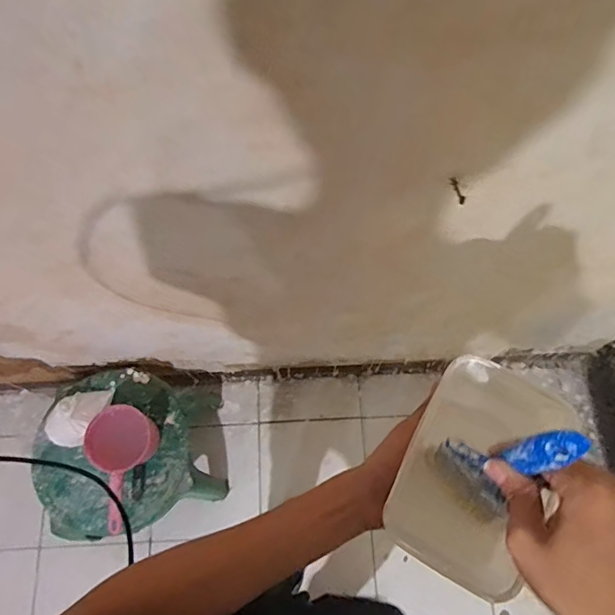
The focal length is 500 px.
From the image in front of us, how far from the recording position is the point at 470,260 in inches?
30.21

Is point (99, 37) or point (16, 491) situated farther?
point (16, 491)

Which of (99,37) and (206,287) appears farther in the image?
(206,287)

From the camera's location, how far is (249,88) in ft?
1.256

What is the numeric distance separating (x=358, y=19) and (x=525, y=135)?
0.729 ft

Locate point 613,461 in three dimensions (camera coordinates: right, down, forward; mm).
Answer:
(872, 438, 1419)

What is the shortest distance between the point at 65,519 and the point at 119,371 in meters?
0.361

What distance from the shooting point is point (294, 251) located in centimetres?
68.1

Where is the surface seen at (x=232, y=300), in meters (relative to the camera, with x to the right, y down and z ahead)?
(-0.136, -0.012, 0.905)

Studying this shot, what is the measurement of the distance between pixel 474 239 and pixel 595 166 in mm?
191

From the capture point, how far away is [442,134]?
0.451m

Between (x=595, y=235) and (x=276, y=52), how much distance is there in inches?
21.88

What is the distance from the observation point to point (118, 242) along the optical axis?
0.661 m

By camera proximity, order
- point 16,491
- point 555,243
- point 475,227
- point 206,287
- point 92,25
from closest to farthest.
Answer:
1. point 92,25
2. point 475,227
3. point 555,243
4. point 206,287
5. point 16,491

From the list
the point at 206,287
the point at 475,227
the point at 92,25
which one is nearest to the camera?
the point at 92,25

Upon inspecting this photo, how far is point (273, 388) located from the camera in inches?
59.70

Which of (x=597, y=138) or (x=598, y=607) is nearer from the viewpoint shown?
(x=598, y=607)

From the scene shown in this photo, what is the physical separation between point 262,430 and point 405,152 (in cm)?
113.9

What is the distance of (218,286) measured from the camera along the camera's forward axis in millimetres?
823

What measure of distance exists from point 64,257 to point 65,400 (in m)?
0.603

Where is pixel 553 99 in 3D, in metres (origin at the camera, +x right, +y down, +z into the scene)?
(0.207, -0.175, 0.418)

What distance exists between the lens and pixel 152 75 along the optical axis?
0.371 metres

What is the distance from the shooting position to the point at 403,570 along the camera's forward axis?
1359 millimetres
